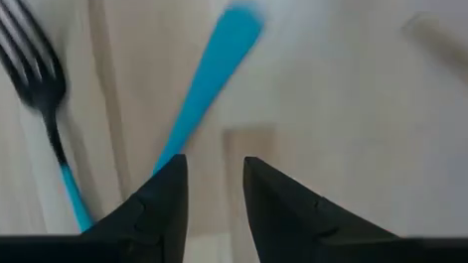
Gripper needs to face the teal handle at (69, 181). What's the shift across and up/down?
Left 6.4 cm, down 2.3 cm.

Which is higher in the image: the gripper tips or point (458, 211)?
The gripper tips.

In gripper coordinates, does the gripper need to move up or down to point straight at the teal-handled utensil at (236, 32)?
Up.

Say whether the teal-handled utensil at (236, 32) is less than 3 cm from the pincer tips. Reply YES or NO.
NO.

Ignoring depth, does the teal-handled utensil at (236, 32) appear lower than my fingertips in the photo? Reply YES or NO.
NO.

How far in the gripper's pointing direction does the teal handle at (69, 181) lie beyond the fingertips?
About 3.0 cm.

